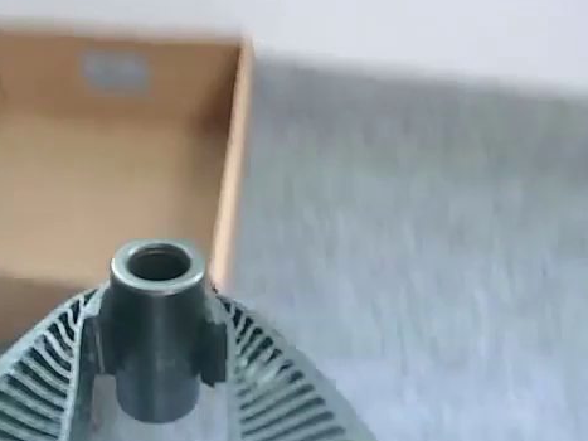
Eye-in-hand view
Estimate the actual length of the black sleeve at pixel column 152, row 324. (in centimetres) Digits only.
3.9
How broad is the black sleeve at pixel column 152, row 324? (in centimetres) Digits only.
2.3
